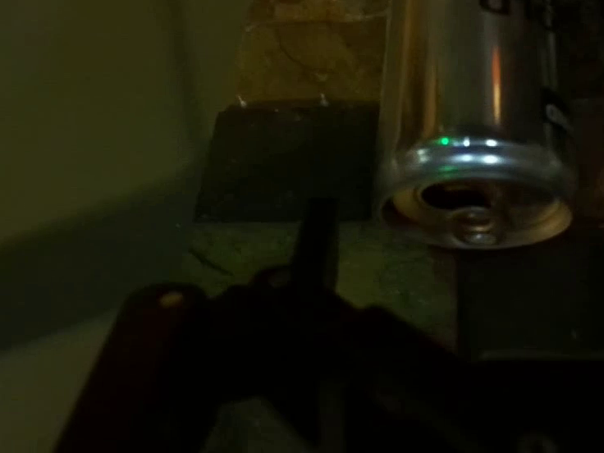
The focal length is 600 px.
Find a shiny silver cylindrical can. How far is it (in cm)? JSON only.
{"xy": [475, 176], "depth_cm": 15.1}
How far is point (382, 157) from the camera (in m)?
0.168
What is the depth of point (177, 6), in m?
0.298
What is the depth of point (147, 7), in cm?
30.3
